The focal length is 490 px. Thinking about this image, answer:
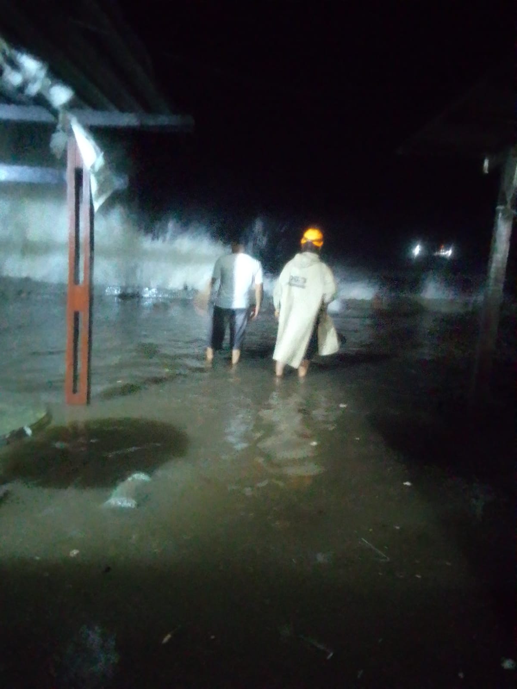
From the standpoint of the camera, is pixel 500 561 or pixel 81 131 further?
pixel 81 131

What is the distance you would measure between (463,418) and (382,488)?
89.4 inches

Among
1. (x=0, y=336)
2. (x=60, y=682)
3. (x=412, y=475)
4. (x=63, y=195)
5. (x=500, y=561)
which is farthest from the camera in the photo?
(x=63, y=195)

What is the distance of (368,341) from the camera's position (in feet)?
34.0

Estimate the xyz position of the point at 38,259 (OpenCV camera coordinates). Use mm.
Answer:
(-6131, -2379, 13688)

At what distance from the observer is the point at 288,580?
2.58 meters

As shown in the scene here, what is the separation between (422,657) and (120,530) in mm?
1751

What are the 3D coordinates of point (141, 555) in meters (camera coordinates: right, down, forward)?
(-0.64, 1.16, 2.72)

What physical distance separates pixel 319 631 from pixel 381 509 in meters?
1.30

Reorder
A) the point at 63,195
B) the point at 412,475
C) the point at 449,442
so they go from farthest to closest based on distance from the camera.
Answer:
the point at 63,195 > the point at 449,442 > the point at 412,475

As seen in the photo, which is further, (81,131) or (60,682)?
(81,131)

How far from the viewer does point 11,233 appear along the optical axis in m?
13.0

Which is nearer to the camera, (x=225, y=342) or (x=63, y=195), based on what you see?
(x=225, y=342)

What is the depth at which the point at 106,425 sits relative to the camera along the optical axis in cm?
461

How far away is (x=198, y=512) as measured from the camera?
10.5 ft

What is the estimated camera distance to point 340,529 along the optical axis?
123 inches

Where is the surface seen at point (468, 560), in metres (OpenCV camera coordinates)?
(1.22, 1.25, 2.85)

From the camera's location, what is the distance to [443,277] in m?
18.0

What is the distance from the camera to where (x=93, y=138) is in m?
4.94

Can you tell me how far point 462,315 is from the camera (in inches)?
633

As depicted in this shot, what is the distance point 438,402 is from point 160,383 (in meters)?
3.47

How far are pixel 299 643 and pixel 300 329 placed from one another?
4.71 metres

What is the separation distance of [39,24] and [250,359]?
16.6ft
